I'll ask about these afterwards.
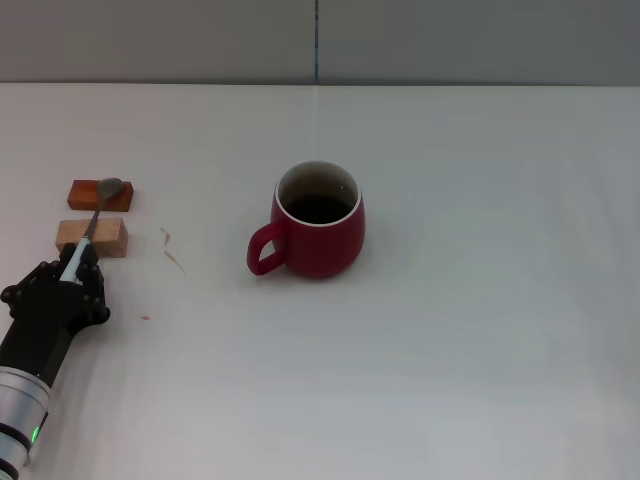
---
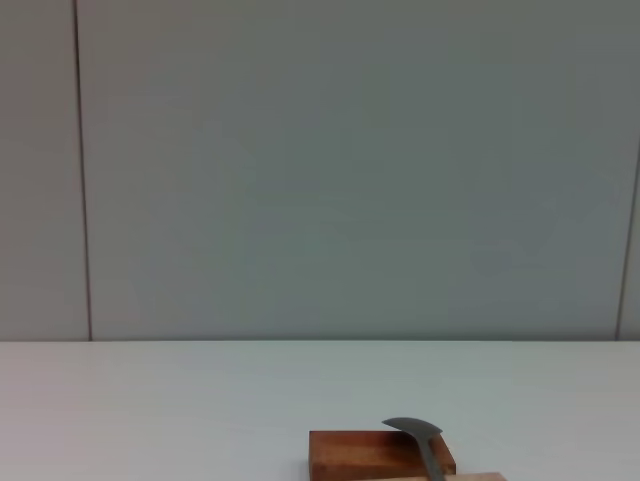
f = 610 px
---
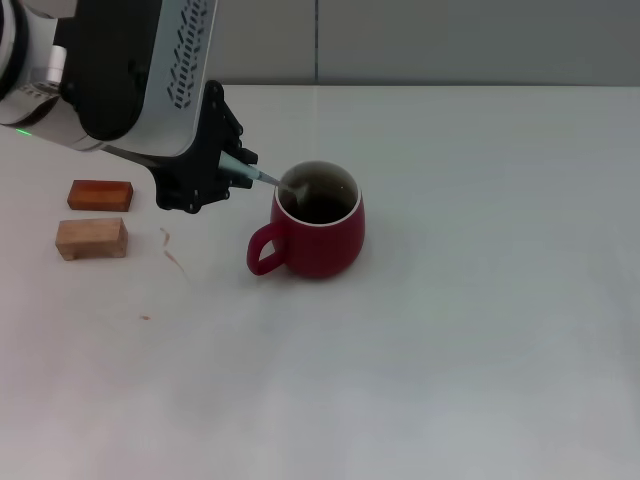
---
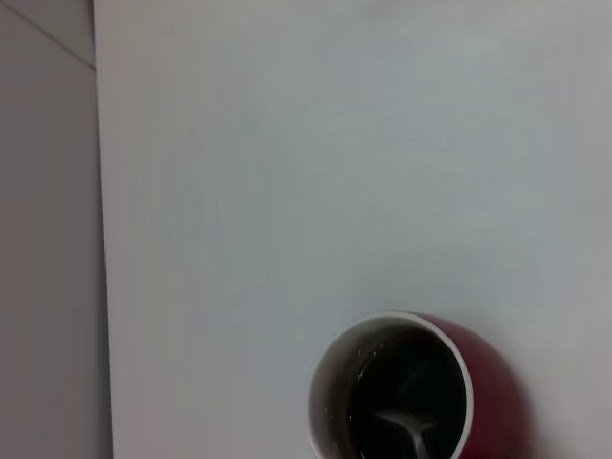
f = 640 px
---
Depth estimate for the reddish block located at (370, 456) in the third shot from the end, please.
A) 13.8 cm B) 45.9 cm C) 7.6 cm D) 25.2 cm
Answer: D
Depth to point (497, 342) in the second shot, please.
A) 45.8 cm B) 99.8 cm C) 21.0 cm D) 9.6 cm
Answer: A
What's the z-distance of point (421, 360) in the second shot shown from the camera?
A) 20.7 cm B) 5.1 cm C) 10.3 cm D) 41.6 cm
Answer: D
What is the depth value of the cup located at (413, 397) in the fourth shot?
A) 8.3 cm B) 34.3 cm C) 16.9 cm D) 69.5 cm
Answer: B
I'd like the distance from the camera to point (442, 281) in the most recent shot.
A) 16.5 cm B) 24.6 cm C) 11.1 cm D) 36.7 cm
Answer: D
